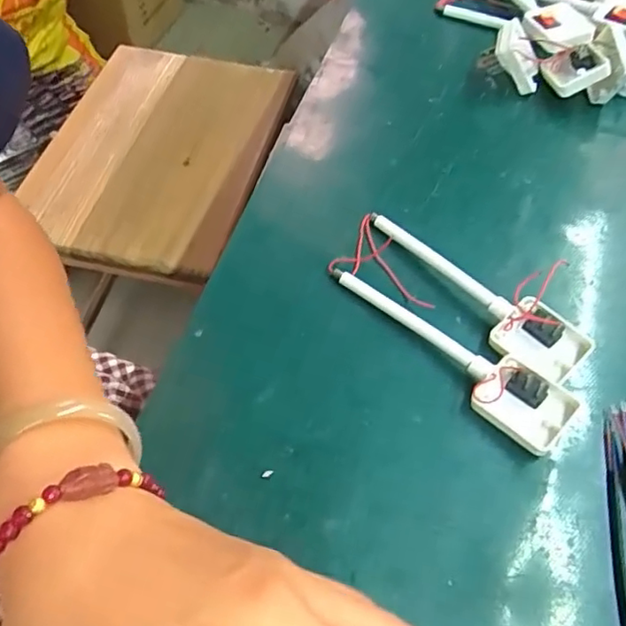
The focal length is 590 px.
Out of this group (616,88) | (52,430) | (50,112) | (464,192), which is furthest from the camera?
(50,112)

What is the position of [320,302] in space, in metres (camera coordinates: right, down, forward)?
(0.005, -0.006, 0.362)

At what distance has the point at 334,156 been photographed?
0.417 m

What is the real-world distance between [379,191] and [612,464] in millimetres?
216

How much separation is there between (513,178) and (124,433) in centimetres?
31.5

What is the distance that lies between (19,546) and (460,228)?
308 mm

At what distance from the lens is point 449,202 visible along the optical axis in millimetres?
401

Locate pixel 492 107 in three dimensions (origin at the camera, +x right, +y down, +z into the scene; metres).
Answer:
(0.137, -0.156, 0.456)

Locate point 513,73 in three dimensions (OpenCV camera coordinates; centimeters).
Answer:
(15.2, -18.2, 45.5)

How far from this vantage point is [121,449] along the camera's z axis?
223mm

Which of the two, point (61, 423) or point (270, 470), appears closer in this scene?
point (61, 423)

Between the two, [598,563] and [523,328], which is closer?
[598,563]

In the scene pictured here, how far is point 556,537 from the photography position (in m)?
0.298

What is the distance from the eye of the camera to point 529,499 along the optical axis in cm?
30.8

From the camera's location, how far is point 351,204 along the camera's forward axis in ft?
1.298

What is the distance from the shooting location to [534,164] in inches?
16.65

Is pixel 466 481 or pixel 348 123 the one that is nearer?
pixel 466 481

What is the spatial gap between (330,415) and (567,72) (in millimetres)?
336

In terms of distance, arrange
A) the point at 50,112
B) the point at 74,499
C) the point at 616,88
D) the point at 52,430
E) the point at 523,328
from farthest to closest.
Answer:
the point at 50,112 → the point at 616,88 → the point at 523,328 → the point at 52,430 → the point at 74,499

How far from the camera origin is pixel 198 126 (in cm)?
71.5

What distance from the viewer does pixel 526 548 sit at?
29.5 centimetres

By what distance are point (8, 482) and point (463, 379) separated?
9.16 inches

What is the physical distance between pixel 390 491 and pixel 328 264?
5.55 inches
